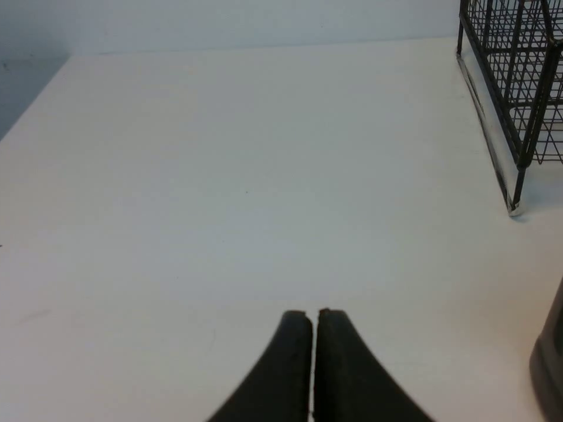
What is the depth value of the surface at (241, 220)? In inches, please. 14.4 in
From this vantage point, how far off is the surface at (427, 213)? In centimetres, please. 35.9 cm
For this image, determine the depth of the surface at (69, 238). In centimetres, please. 36.3 cm
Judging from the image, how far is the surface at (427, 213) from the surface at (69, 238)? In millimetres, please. 243 mm
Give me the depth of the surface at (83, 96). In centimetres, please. 52.0 cm
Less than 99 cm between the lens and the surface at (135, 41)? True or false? true
